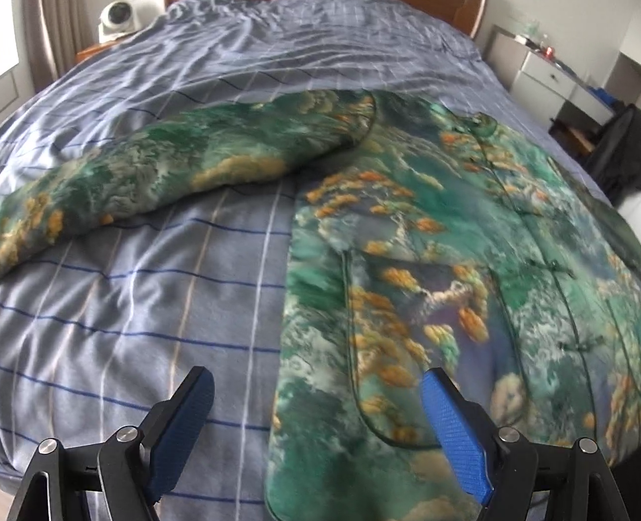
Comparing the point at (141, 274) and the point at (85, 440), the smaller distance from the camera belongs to the point at (85, 440).
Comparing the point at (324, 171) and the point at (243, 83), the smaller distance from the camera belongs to the point at (324, 171).
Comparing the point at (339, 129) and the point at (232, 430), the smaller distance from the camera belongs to the point at (232, 430).
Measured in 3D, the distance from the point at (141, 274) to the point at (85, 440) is 12.8cm.
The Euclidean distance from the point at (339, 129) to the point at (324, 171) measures 6.5cm.
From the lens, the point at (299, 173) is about 29.9cm away.
